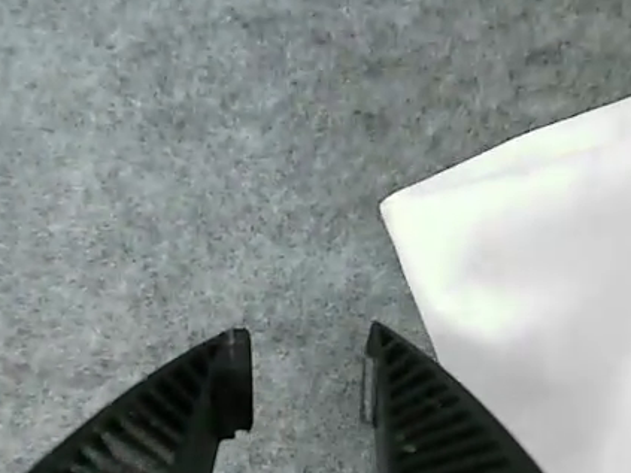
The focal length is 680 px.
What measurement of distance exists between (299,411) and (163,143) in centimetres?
7.5

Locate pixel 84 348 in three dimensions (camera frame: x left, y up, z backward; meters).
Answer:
(0.057, -0.027, -0.164)

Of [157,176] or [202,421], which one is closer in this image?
[202,421]

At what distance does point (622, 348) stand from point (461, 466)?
9.5cm

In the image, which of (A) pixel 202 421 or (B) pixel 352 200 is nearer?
(A) pixel 202 421

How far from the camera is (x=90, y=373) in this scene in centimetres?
16.6

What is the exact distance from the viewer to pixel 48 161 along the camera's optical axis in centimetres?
15.3

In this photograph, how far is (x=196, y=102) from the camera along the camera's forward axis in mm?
153

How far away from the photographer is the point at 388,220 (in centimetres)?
16.4

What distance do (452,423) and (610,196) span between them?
89 millimetres

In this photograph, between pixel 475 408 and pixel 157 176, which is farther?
pixel 157 176

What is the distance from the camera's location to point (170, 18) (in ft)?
0.49

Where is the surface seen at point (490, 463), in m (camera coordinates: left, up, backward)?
(-0.023, -0.030, -0.093)

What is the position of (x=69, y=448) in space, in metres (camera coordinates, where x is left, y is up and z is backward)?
(0.034, -0.029, -0.092)

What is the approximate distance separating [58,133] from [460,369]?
0.361 feet

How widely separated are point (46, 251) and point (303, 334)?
6.5 cm

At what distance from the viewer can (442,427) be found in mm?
101

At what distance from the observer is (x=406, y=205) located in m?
0.16

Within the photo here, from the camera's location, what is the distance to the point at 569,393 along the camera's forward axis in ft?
0.56

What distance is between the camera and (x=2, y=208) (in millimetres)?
154
